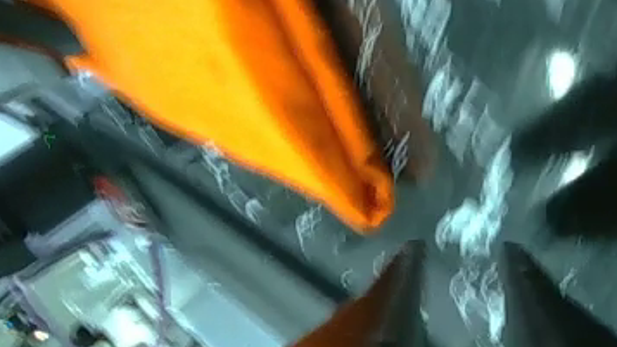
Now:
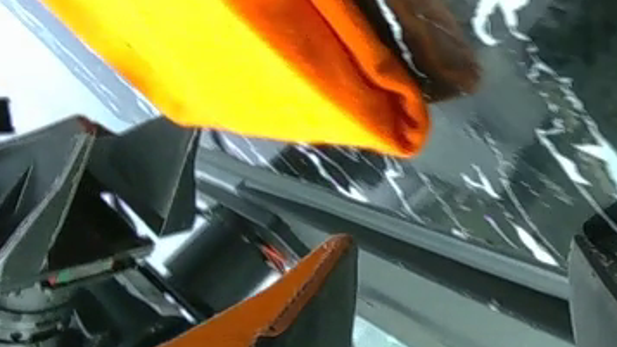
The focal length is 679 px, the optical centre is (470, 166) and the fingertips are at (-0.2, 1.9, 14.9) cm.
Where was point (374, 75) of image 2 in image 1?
[358, 167]
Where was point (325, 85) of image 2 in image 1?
[321, 169]
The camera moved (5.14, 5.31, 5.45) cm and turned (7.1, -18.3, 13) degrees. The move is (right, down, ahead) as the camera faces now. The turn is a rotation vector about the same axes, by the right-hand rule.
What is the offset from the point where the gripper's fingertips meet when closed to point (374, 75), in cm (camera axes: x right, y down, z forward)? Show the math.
In image 1: (358, 167)
Lens distortion: small
With the camera's turn undone = (358, 167) rotated by (-7.1, 18.3, -13) degrees = (588, 252)
Shift in x = 588 - 374 = 214 px
Pixels from centre = 588 - 470 = 118 px
Depth = (focal length * move right - pixels from centre * move ahead) / shift = (679 * 5.14 - 118 * 5.45) / 214 = (3490.06 - 643.1) / 214 = 2846.96 / 214 = 13.3 cm
Right of the camera = (x - centre x) * depth / focal length = (374 - 470) * 13.3 / 679 = -1.9 cm
Down from the camera = (y - centre y) * depth / focal length = (75 - 166) * 13.3 / 679 = -1.8 cm
Offset = (right, down, depth) - fingertips = (-1.9, -1.8, 13.3) - (-0.2, 1.9, 14.9) = (-1.7, -3.7, -1.6) cm
Between the fingers? no
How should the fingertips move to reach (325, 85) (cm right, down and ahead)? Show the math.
In image 1: (321, 169)
Lens distortion: small
With the camera's turn undone = (321, 169) rotated by (-7.1, 18.3, -13) degrees = (553, 262)
Shift in x = 553 - 325 = 228 px
Pixels from centre = 553 - 470 = 83 px
Depth = (focal length * move right - pixels from centre * move ahead) / shift = (679 * 5.14 - 83 * 5.45) / 228 = (3490.06 - 452.35) / 228 = 3037.71 / 228 = 13.3 cm
Right of the camera = (x - centre x) * depth / focal length = (325 - 470) * 13.3 / 679 = -2.8 cm
Down from the camera = (y - centre y) * depth / focal length = (85 - 166) * 13.3 / 679 = -1.6 cm
Offset = (right, down, depth) - fingertips = (-2.8, -1.6, 13.3) - (-0.2, 1.9, 14.9) = (-2.6, -3.5, -1.6) cm
Between the fingers? no
